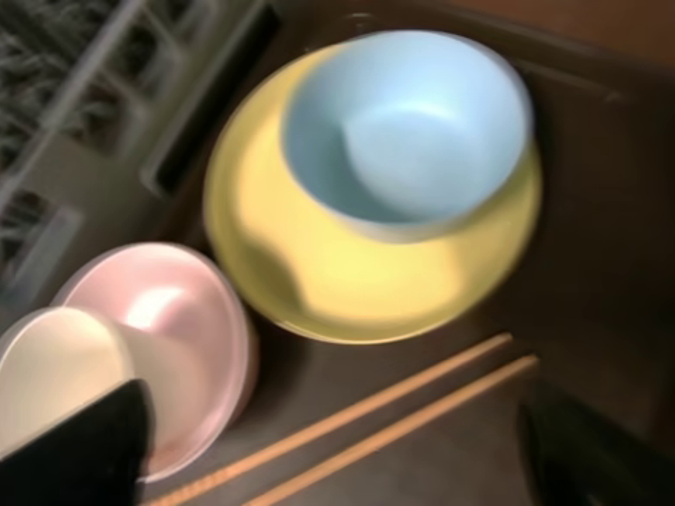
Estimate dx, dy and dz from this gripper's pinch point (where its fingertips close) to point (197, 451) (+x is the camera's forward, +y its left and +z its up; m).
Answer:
(0.118, 0.064, -0.060)

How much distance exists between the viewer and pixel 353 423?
24.6 centimetres

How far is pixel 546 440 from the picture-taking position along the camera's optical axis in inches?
3.26

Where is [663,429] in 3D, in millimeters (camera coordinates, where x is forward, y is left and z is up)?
(216, -153, -83)

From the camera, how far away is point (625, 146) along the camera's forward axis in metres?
0.255

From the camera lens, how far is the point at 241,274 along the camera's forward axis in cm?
26.5

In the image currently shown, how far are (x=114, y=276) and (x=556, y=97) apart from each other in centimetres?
27.7

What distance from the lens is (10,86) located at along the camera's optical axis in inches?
13.88

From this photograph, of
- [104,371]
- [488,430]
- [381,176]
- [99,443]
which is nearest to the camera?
[99,443]

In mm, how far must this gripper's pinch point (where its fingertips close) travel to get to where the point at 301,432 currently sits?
169

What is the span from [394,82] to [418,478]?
22.0cm

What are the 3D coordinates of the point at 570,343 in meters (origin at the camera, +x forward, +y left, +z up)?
(0.234, -0.118, -0.046)

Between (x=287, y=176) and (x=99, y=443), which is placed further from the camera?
(x=287, y=176)

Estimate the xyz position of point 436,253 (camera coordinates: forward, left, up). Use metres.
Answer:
(0.256, -0.055, 0.000)

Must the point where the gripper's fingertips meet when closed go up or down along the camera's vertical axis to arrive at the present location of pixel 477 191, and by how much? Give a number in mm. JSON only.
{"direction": "up", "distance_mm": 68}

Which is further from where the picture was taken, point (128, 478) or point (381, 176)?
point (381, 176)

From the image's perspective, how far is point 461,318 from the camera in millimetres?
248

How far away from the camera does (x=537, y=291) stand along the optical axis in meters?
0.244

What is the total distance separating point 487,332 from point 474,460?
6.4 cm

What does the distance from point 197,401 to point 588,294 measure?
0.698 ft

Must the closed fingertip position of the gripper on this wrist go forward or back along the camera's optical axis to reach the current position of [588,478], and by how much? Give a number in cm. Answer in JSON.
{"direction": "back", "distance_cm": 2.4}

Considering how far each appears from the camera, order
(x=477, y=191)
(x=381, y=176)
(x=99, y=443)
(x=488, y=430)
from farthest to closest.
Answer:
(x=381, y=176) > (x=477, y=191) > (x=488, y=430) > (x=99, y=443)

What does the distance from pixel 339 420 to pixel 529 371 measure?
102mm

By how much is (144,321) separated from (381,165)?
0.175 meters

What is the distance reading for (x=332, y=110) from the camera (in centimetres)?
27.7

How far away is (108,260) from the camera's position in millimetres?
248

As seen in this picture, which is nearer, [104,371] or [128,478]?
[128,478]
